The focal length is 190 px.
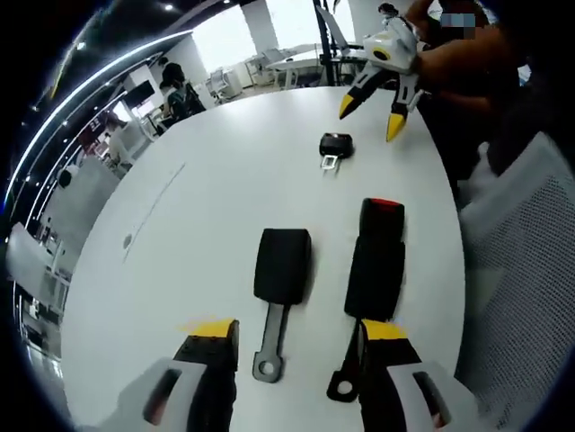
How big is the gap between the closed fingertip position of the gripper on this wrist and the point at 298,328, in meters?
0.06

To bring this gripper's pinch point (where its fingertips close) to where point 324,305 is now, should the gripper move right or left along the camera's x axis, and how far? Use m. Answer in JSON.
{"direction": "right", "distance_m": 0.025}

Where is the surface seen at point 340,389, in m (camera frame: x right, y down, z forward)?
(0.039, 0.141, 0.120)

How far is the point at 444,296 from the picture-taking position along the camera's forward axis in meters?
0.14

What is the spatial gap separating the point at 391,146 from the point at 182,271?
0.40m

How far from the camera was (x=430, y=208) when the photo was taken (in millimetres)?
208

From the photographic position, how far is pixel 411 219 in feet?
0.68

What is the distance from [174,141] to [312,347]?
859 mm

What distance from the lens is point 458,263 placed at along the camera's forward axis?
6.23 inches

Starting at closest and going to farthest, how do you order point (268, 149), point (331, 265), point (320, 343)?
point (320, 343) < point (331, 265) < point (268, 149)

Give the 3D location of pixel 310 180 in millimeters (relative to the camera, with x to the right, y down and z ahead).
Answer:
(22, -71, 279)

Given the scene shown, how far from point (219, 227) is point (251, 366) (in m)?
0.19

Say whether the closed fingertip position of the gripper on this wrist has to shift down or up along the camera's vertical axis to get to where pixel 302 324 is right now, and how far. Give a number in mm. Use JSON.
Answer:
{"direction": "down", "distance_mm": 35}

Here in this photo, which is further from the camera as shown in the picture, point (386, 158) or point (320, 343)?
point (386, 158)

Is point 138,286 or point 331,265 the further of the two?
point 138,286

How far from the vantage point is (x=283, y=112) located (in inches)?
18.78

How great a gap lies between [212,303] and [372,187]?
0.26m

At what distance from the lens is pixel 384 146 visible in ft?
0.98

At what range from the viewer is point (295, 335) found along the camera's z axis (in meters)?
0.16

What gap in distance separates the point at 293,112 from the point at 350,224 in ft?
1.31

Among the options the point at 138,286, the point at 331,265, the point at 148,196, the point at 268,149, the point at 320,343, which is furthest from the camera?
the point at 148,196

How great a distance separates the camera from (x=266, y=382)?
13.6 centimetres

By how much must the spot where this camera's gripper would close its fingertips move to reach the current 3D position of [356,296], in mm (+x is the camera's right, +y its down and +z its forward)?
(48, 0, 35)

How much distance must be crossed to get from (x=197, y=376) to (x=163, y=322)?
8.79 inches

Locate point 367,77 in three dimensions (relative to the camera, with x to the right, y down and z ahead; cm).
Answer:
(11.4, -24.1, 22.0)

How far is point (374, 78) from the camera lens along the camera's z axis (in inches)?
8.57
